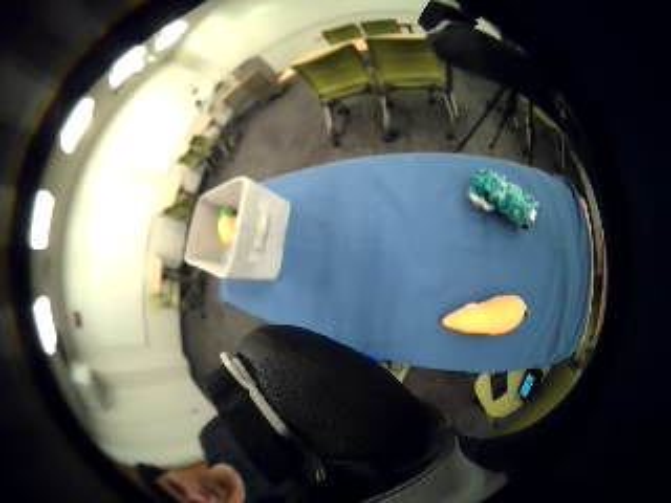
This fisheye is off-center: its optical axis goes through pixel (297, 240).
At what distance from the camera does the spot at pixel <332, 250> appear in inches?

Roughly 14.9 inches.

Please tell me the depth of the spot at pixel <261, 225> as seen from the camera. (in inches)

Roughly 15.0 inches.

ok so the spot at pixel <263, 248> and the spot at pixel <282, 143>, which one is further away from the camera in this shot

The spot at pixel <282, 143>.

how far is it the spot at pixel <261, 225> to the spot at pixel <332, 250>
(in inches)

Roughly 7.0 inches.

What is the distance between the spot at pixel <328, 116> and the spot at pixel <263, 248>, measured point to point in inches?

Roughly 55.7 inches.

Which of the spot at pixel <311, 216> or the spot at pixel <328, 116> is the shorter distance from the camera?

The spot at pixel <311, 216>.

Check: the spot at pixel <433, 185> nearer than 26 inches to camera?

Yes.

